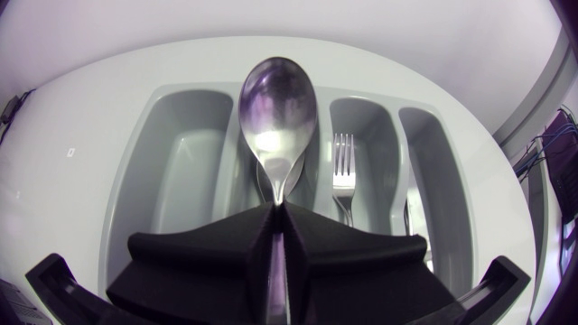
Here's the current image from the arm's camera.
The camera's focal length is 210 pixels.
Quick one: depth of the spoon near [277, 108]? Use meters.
It's roughly 0.097 meters from the lens.
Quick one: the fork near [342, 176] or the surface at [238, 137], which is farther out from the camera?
The more distant is the fork near [342, 176].
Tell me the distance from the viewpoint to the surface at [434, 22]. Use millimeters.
It's about 265 millimeters away.
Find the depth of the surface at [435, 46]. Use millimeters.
It's about 313 millimeters away.
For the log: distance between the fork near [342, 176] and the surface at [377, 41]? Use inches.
Roughly 12.9 inches.
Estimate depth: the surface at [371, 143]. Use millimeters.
Somewhere near 177 millimeters.
